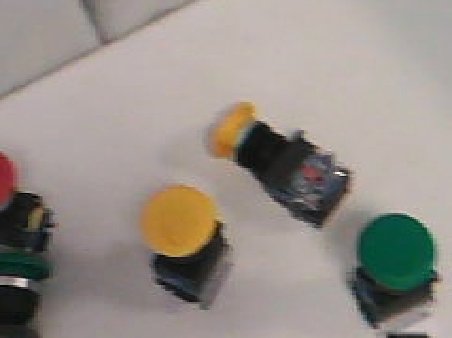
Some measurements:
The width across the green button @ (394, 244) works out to 0.036 m.
